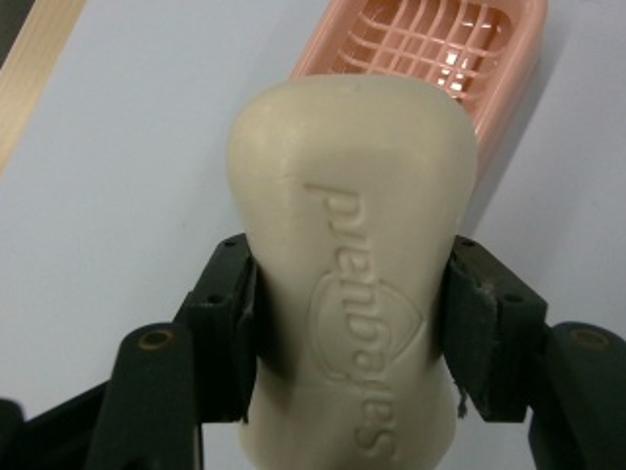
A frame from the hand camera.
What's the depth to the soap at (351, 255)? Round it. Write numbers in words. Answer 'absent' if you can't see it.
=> three inches
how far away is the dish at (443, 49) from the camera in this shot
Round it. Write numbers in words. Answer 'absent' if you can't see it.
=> seven inches
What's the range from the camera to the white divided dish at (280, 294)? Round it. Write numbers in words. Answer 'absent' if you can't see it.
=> absent
